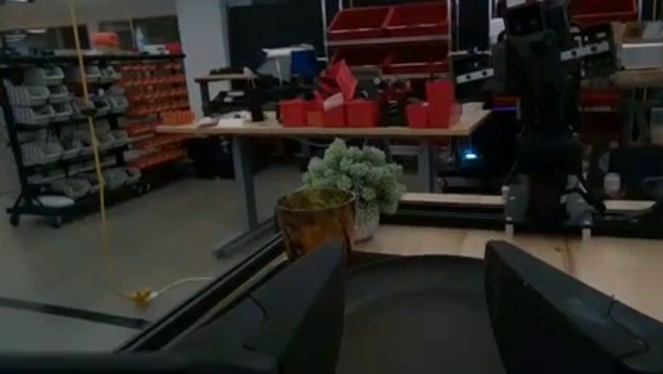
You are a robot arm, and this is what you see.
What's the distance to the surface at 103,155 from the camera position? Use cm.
424.9 cm or so.
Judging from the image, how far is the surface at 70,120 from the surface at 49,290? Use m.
Close to 1.753 m.
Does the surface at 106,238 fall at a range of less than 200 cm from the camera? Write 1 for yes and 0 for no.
0
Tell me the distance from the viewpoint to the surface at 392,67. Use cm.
The surface at 392,67 sits about 388.1 cm away.
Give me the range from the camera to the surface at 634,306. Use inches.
Maybe 18.1 in.
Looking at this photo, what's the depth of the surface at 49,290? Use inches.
110.9 in or so.
